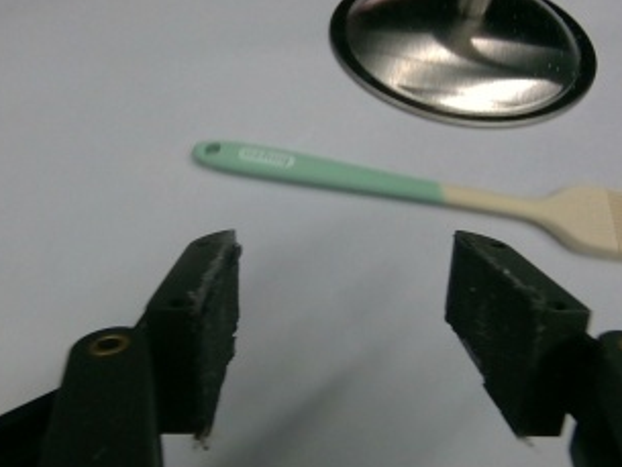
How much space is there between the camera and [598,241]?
174 mm

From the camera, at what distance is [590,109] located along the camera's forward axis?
226mm

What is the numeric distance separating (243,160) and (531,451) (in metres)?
0.15

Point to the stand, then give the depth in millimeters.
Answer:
(463,52), 239 millimeters

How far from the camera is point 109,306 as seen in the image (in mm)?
165

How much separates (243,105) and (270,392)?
144mm

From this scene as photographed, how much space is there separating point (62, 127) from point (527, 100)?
9.16 inches

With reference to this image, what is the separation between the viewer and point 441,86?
0.745 ft

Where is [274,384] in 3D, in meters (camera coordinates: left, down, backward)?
(0.013, 0.051, -0.150)

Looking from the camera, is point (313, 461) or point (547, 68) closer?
point (313, 461)

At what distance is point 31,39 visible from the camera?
25.8cm

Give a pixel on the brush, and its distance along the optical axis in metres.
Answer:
[445, 196], 0.189 metres

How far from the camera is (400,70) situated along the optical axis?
23.3cm

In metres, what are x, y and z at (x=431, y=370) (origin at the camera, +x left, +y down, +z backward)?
(-0.041, 0.047, -0.153)

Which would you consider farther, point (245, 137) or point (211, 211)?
point (245, 137)

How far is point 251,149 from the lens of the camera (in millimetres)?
201

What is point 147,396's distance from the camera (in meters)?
0.06

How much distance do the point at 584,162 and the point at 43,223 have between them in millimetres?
242

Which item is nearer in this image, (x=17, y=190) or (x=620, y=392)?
(x=620, y=392)
